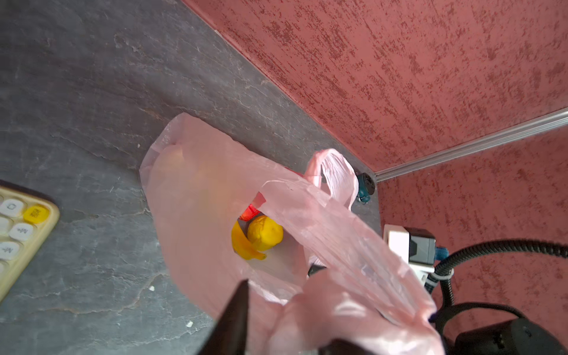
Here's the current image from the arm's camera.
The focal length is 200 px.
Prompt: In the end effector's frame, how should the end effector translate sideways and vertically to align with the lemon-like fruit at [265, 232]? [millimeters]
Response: 28 left / 172 down

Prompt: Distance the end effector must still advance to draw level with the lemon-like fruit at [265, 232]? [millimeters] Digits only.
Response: 234

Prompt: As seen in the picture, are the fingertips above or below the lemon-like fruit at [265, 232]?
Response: below

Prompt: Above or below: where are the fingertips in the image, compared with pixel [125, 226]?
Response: below

